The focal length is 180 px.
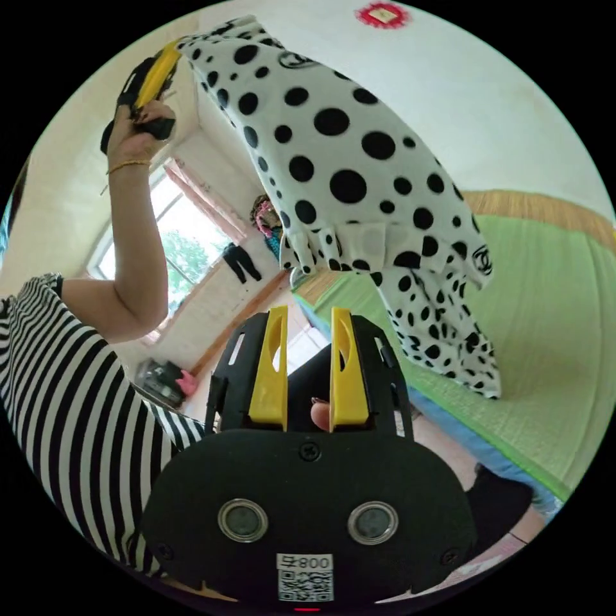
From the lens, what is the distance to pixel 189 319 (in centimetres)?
279.2

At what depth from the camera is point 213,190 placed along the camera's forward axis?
2.252m

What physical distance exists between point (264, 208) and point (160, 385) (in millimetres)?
3445

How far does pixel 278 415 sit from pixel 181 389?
3.689m

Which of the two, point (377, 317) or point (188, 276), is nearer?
point (377, 317)

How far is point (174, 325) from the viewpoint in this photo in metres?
2.691

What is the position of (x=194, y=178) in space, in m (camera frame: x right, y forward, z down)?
(-1.851, 2.010, -2.140)

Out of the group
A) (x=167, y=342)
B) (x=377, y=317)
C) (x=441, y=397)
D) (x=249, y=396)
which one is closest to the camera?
(x=249, y=396)

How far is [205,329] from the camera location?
2.949 m

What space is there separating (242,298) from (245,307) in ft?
0.581

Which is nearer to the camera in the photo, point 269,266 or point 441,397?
point 441,397

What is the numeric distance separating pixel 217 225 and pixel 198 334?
6.340ft

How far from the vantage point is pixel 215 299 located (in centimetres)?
290.5

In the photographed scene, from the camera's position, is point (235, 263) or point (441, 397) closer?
point (441, 397)

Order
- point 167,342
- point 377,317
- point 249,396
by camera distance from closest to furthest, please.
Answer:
point 249,396
point 377,317
point 167,342

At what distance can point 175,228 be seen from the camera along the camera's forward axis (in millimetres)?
2381

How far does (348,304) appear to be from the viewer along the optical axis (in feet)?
2.032

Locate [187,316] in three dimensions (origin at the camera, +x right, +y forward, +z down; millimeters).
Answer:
(-2197, 2762, 47)

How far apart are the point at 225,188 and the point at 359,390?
10.977 feet

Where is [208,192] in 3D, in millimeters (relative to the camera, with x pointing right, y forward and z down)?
(-1619, 2212, -1909)

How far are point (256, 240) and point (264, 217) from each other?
31.83 inches

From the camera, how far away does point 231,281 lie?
2.917 metres

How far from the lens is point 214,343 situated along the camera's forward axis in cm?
309.1
